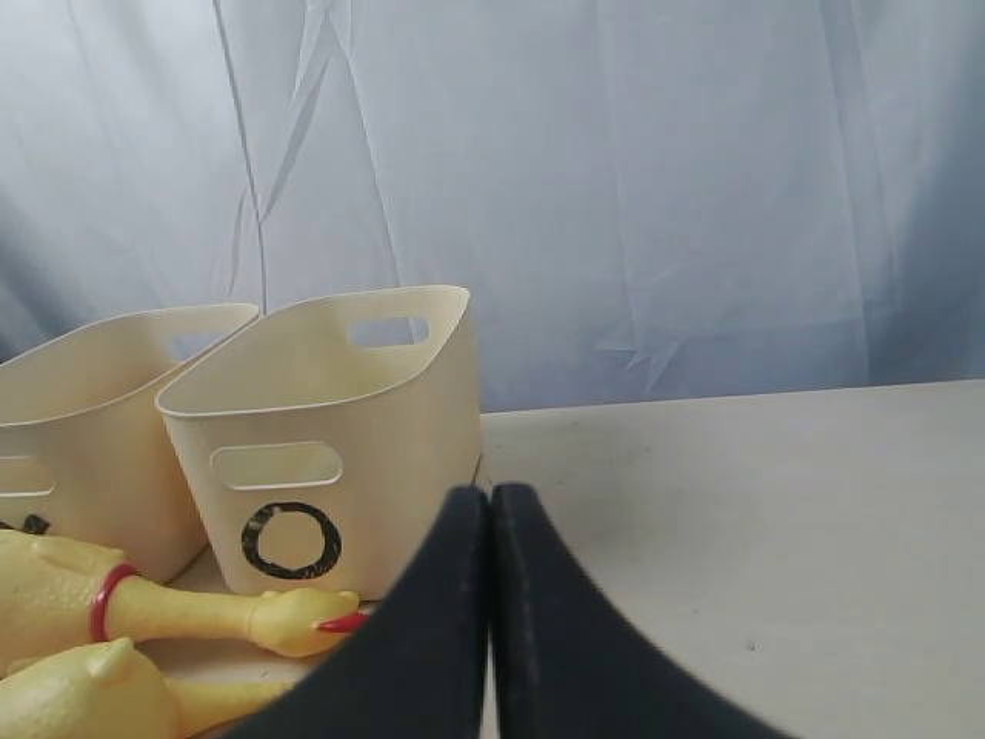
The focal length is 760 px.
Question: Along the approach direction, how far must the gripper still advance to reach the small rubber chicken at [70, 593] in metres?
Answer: 0.263 metres

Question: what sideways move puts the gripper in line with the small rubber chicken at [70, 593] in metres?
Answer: left 0.238 metres

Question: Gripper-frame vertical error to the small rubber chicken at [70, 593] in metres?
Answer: down 0.221 metres

